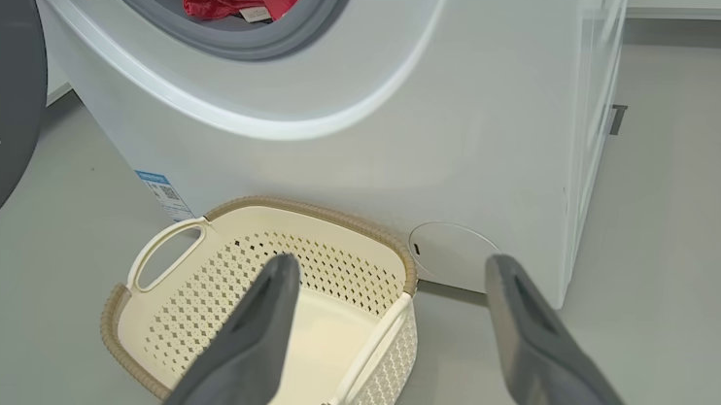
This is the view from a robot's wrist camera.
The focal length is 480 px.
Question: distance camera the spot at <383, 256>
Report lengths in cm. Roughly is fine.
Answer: 49 cm

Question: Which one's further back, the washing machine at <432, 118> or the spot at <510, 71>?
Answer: The washing machine at <432, 118>

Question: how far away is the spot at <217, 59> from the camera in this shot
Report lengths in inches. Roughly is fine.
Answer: 19 in

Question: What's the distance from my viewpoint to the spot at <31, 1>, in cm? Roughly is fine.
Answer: 48 cm

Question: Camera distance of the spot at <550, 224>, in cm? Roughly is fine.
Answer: 43 cm

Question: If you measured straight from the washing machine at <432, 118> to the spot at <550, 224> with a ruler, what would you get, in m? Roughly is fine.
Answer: 0.14 m

